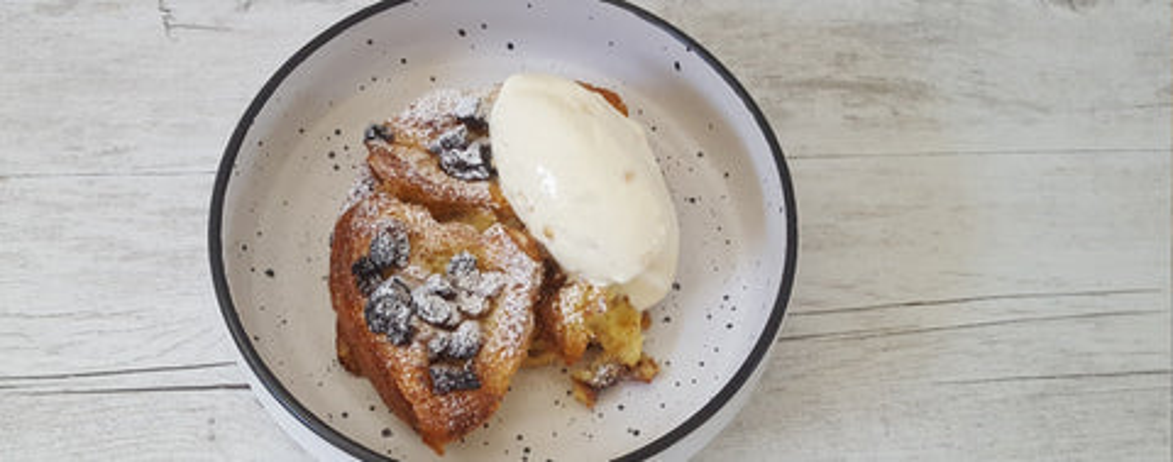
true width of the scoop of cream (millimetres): 45
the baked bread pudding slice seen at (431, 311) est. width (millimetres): 67
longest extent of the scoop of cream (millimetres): 82
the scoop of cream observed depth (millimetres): 503
